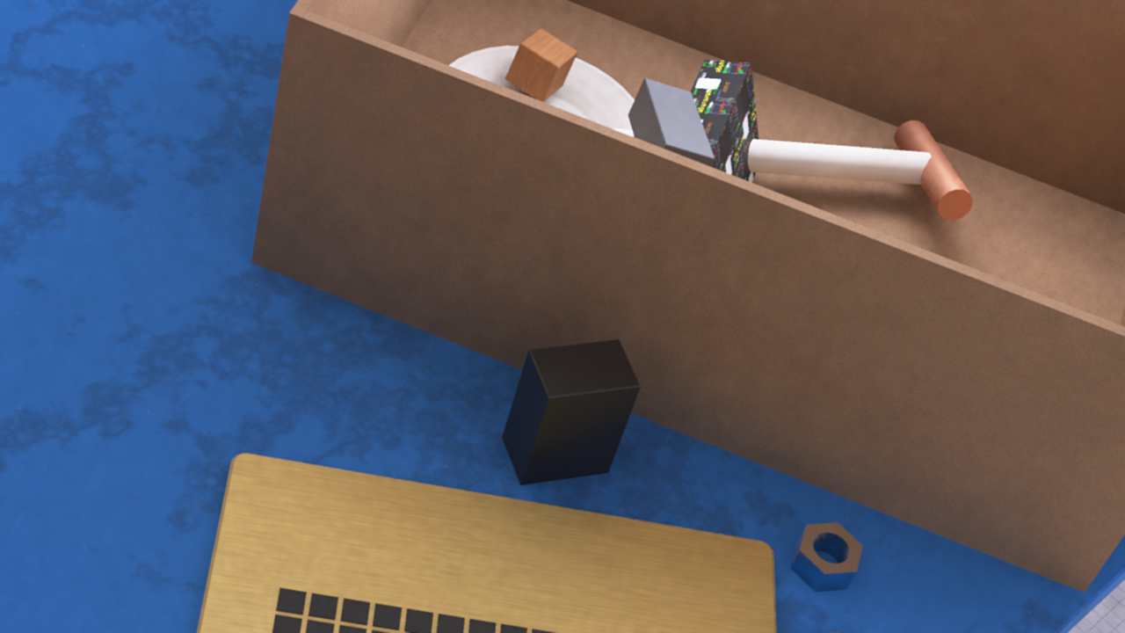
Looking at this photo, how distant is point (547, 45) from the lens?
5.041 ft

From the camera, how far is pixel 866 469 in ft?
4.401

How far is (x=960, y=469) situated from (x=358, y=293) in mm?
415

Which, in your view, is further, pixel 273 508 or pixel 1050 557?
pixel 1050 557

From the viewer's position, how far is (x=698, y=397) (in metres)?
1.346

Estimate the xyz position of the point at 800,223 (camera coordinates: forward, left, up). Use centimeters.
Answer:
(122.2, -14.2, 5.5)

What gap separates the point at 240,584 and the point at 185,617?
0.037 m

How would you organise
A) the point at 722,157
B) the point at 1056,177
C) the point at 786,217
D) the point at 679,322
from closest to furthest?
the point at 786,217 < the point at 679,322 < the point at 722,157 < the point at 1056,177

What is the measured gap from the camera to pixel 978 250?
1.559 metres

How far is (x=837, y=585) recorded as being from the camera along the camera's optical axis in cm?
130.5

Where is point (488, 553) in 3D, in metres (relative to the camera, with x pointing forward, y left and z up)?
(1.256, 0.046, -0.145)

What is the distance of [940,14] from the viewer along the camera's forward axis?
61.34 inches

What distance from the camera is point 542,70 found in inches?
60.12

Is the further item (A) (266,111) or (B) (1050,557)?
(A) (266,111)

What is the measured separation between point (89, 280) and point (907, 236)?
23.98 inches

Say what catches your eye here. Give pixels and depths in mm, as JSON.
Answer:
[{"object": "box", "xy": [569, 411], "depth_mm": 1268}, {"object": "nut", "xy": [831, 545], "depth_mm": 1323}]

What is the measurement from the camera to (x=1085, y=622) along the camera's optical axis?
2505mm

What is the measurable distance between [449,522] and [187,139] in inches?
14.80
